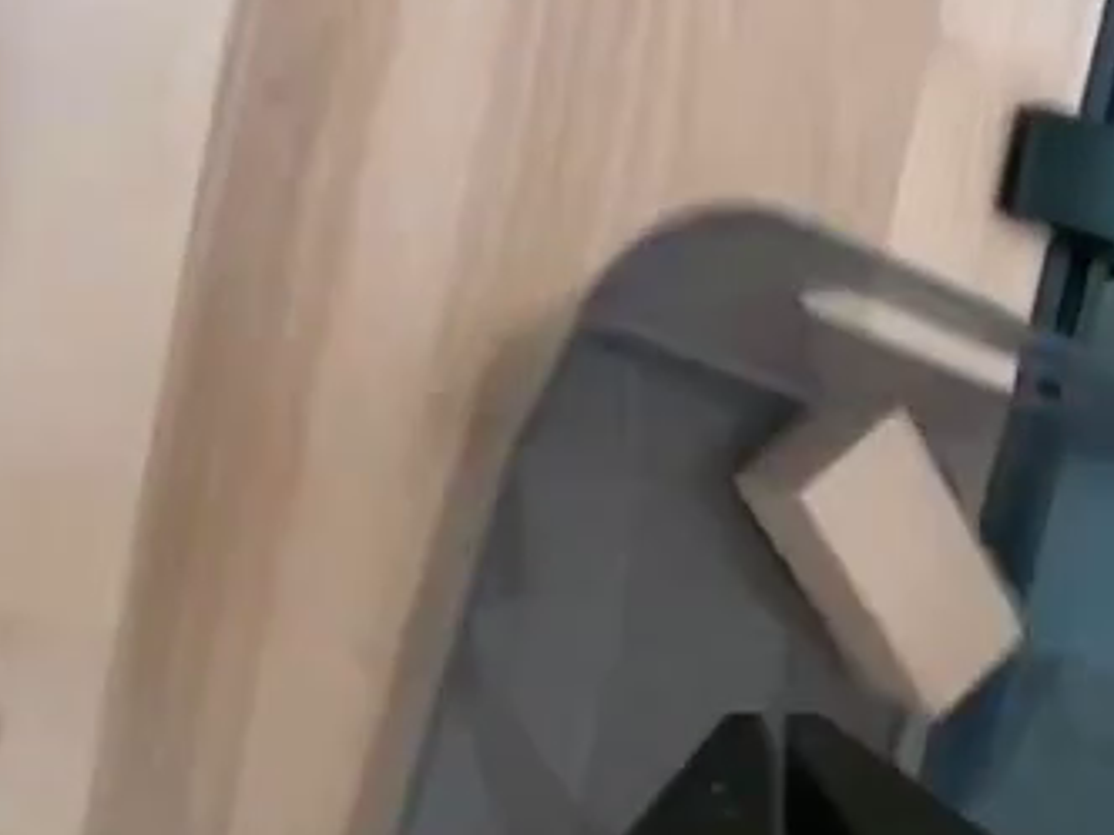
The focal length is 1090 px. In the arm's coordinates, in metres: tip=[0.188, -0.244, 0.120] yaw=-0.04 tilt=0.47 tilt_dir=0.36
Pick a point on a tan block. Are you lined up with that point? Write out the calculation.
Tan block: at (890, 568)
Spot straight below the gripper: (464, 582)
Error right in the picture ≈ 0.078 m
Error up in the picture ≈ 0.001 m
Picture right, in the arm's axes = (cos(yaw), sin(yaw)) = (cos(-0.04), sin(-0.04)) = (0.999, -0.040)
Picture up, in the arm's axes = (-sin(yaw), cos(yaw)) = (0.040, 0.999)
Move = error right × picture right + error up × picture up = 0.078 × (0.999, -0.040) + 0.001 × (0.040, 0.999) = (0.078, -0.002) m
Target = tip + move = (0.188, -0.244) + (0.078, -0.002) = (0.266, -0.246) m
Length of the move = √(0.078² + (-0.002)²) = 0.078 m
Lined up (within 0.02 m)? 0.078 ≥ 0.02, so no
